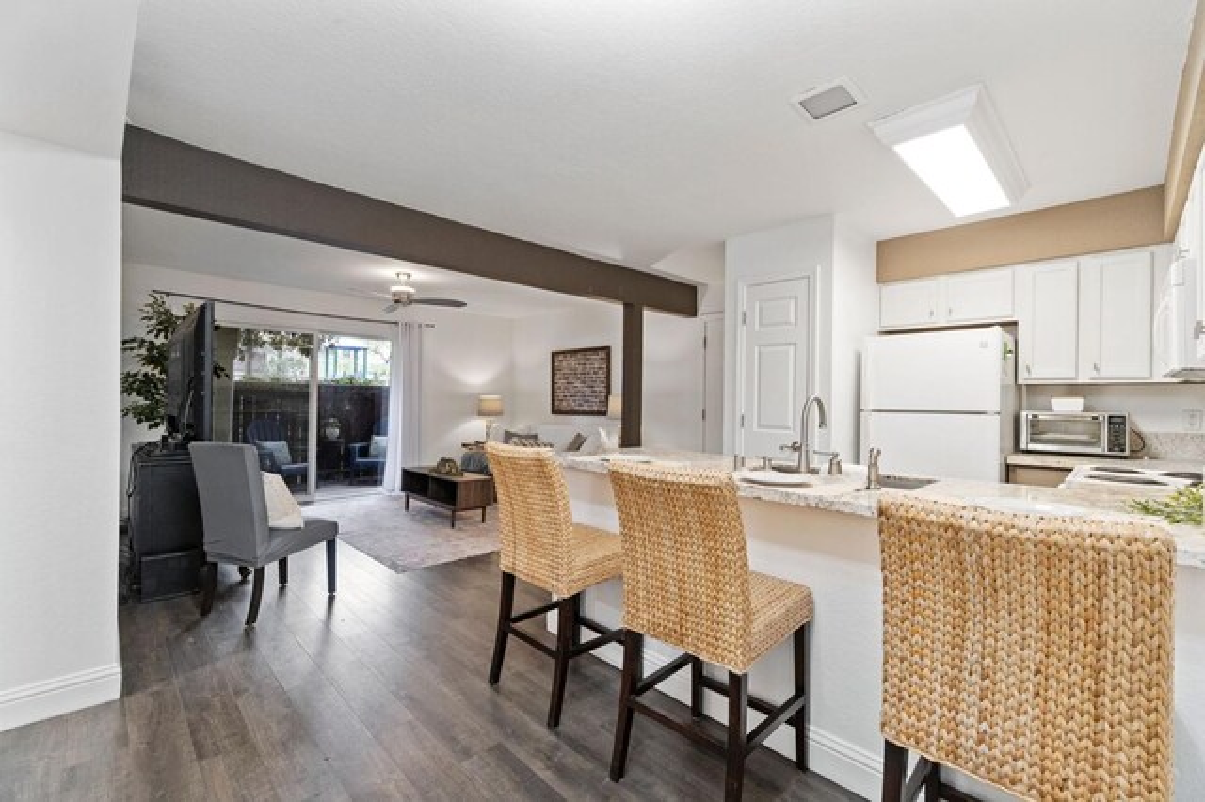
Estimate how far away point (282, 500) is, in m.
3.236
